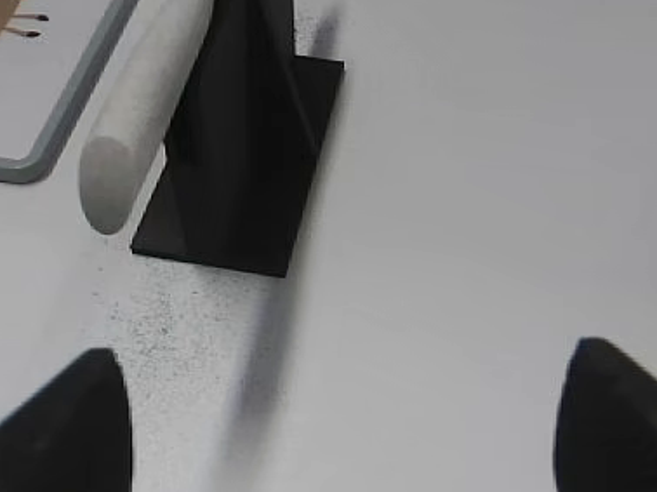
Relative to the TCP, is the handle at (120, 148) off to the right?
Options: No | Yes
No
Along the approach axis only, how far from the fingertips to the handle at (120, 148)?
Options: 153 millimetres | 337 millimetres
153 millimetres
